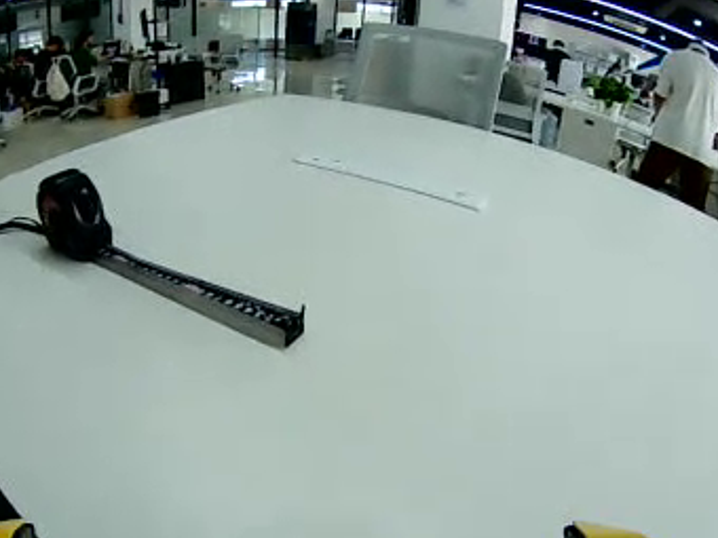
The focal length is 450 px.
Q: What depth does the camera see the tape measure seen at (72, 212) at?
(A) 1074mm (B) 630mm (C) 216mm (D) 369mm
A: D
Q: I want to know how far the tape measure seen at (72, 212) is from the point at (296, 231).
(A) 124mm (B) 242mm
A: B
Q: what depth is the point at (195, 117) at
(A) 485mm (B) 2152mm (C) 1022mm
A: C
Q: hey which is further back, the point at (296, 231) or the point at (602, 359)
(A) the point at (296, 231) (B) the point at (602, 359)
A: A
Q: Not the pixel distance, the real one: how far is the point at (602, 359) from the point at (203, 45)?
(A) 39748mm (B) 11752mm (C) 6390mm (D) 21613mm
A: C
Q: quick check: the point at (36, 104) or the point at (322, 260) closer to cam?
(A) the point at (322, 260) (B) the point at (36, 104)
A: A
